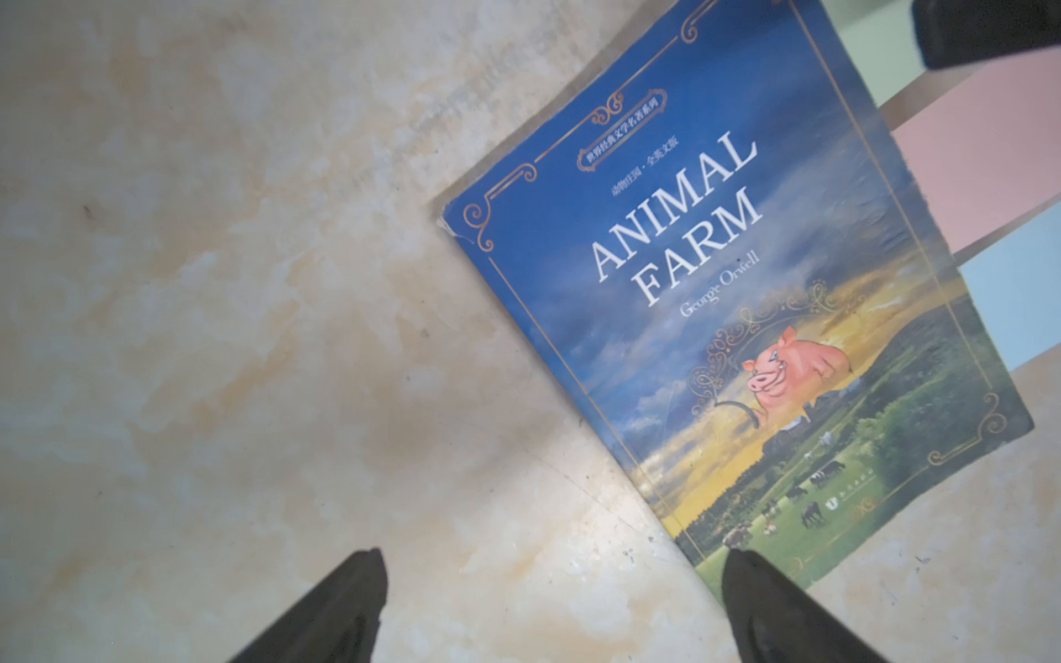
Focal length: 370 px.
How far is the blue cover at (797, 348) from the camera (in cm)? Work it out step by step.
Actual span ≈ 21.3 cm
Endpoints: (604, 73), (906, 503)
Span in pixels = sqrt((906 - 604)^2 + (503 - 73)^2) = 525 px
Distance = focal length * actual span / span in pixels = 370 * 21.3 / 525 = 15.0 cm
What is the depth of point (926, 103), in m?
0.15
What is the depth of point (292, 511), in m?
0.15
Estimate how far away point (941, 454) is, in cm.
16.3
